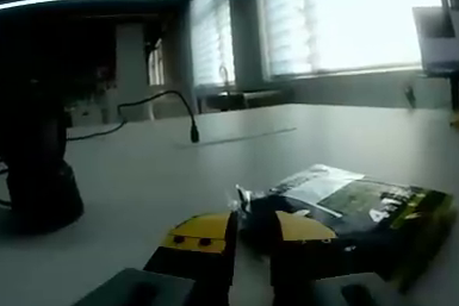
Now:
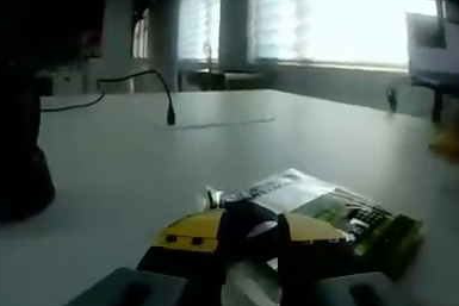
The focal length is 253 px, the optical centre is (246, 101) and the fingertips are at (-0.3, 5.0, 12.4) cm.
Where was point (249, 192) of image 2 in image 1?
[279, 187]
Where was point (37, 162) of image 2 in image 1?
[64, 176]
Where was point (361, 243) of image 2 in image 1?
[396, 219]
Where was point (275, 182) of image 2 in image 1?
[303, 177]
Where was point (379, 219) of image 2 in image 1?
[411, 196]
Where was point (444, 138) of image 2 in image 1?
out of view
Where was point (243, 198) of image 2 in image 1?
[273, 193]
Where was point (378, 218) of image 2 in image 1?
[409, 195]
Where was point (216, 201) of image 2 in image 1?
[247, 198]
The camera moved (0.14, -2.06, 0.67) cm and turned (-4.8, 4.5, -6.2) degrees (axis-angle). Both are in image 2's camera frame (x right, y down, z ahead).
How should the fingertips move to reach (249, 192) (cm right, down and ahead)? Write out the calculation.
In image 1: (279, 187)
Lens distortion: small
Without the rotation = (279, 187) rotated by (4.8, -4.5, 6.2) degrees = (250, 165)
Parallax in y = 165 - 192 = -27 px
Pixels from centre = 165 - 101 = 64 px
Depth = (focal length * move down - pixels from centre * move ahead) / parallax = (253 * (-2.06) - 64 * 0.67) / (-27) = (-521.18 - 42.88) / (-27) = -564.06 / (-27) = 20.9 cm
Right of the camera: about 0.3 cm
Down from the camera: about 7.8 cm
From the fingertips = (right, down, depth) - fingertips = (0.3, 7.8, 20.9) - (-0.3, 5.0, 12.4) = (0.6, 2.8, 8.5) cm
Between the fingers? no
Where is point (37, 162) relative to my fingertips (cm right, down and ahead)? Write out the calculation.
In image 1: (64, 176)
Lens distortion: too large to triangulate
Depth: about 16.7 cm
Right of the camera: about -19.2 cm
Down from the camera: about 5.6 cm
From the fingertips = (right, down, depth) - fingertips = (-19.2, 5.6, 16.7) - (-0.3, 5.0, 12.4) = (-18.9, 0.6, 4.3) cm
Between the fingers? no
